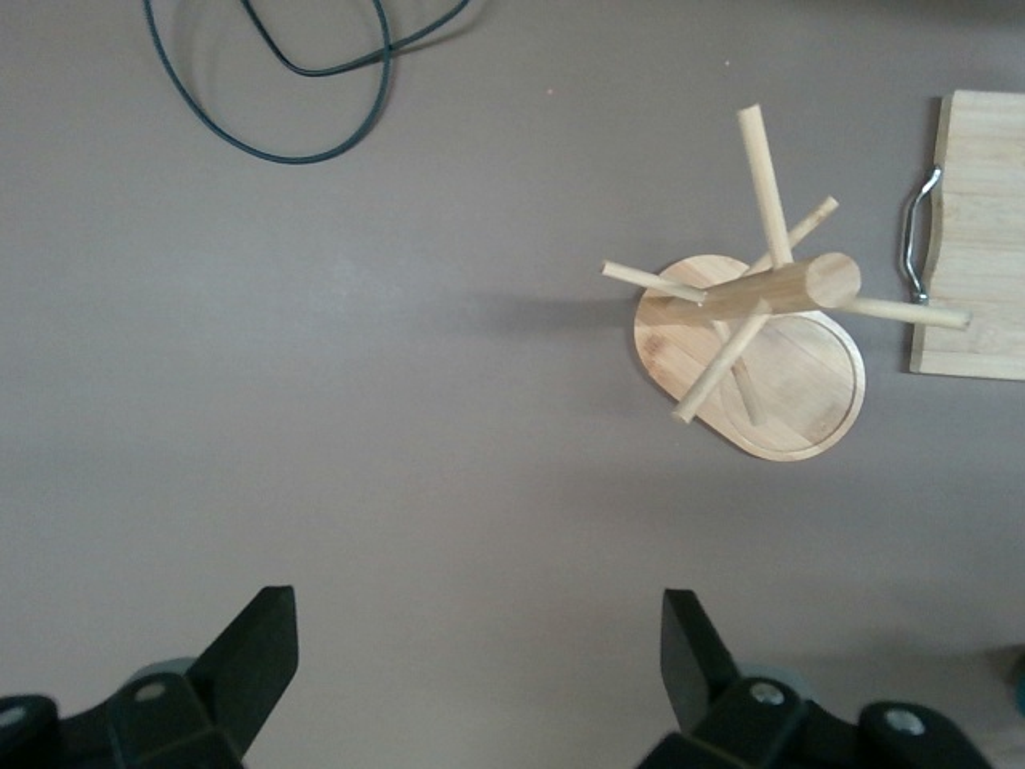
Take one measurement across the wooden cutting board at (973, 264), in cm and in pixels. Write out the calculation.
True span ≈ 23.7 cm
Edges: (967, 375), (983, 93)
Span in pixels = sqrt((983 - 967)^2 + (375 - 93)^2) = 282 px
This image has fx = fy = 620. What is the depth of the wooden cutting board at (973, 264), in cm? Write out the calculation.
Distance from the camera = focal length * true span / span in pixels = 620 * 23.7 / 282 = 52.1 cm
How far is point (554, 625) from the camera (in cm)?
58.3
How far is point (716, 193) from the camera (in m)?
0.55
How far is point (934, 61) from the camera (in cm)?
53.3
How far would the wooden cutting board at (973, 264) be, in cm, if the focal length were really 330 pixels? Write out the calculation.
Distance from the camera = focal length * true span / span in pixels = 330 * 23.7 / 282 = 27.7 cm
